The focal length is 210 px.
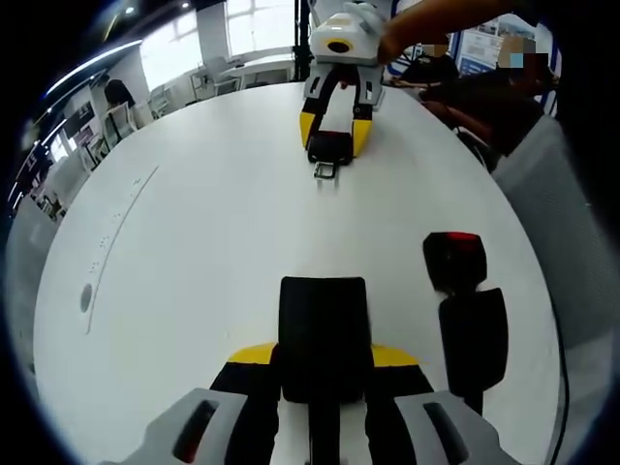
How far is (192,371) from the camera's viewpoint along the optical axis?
0.109 metres

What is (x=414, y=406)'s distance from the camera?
0.158ft

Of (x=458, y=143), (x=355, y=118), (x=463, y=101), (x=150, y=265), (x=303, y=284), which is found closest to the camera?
(x=303, y=284)

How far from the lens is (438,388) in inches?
4.00

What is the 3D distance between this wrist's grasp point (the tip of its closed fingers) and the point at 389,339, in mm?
46

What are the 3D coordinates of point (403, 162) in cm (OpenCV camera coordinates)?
(10.7, -11.2, 23.0)

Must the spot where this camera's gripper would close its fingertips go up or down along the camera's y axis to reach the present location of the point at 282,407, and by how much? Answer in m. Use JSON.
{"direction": "down", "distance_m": 0.043}

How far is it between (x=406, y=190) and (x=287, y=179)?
0.130 meters

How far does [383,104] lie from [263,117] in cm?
27.0

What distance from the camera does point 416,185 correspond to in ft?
0.678

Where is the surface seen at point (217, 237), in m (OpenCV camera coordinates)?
(-0.094, -0.010, 0.171)

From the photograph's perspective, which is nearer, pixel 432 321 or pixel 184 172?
pixel 432 321

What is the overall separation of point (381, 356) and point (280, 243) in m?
0.115

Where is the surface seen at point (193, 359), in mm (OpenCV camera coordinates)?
(-94, 82, 114)

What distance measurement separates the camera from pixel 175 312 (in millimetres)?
132

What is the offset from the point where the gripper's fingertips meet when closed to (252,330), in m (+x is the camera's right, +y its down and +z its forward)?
(-0.050, -0.002, 0.013)

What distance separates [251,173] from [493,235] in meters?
0.290

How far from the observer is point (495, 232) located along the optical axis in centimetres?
17.3

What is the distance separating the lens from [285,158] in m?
0.233

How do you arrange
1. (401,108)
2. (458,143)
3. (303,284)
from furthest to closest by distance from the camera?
(401,108) > (458,143) > (303,284)

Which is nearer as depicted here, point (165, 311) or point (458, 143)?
point (165, 311)

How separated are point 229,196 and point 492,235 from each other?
0.975 feet

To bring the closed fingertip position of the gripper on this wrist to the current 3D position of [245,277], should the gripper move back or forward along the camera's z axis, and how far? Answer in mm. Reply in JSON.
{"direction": "forward", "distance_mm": 35}

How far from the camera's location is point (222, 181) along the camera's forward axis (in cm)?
21.4

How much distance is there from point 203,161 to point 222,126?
13.1 centimetres

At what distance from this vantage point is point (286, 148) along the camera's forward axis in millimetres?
245

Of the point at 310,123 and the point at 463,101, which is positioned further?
the point at 463,101
